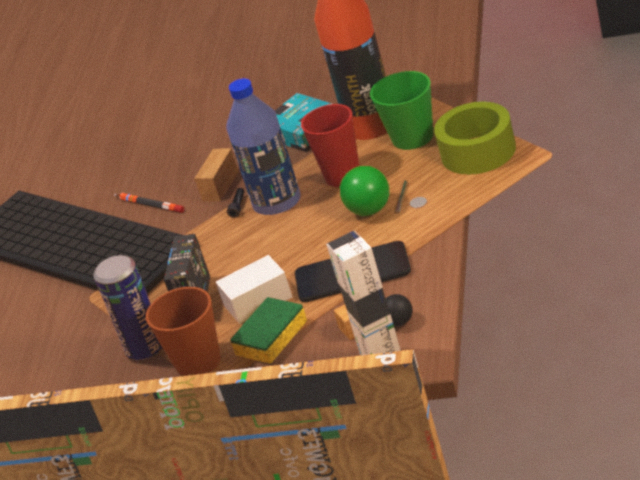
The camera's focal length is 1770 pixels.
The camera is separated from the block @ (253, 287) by 2.23 meters.
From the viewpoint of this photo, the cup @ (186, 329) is 2.12 meters away.
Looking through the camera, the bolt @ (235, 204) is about 2.43 meters away.
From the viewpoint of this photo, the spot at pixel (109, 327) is 2.31 meters away.
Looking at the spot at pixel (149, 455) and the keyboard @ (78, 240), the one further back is the keyboard @ (78, 240).
